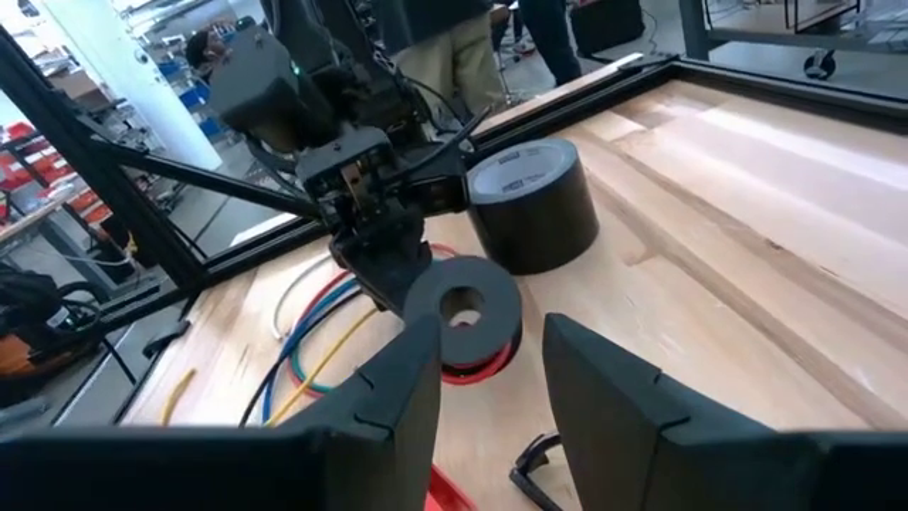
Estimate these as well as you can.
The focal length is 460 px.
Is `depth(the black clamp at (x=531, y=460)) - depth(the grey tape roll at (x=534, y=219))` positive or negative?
negative
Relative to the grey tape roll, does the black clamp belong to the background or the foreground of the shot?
the foreground
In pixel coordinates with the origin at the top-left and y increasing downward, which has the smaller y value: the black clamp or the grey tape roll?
the grey tape roll
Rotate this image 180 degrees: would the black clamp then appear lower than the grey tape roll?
no
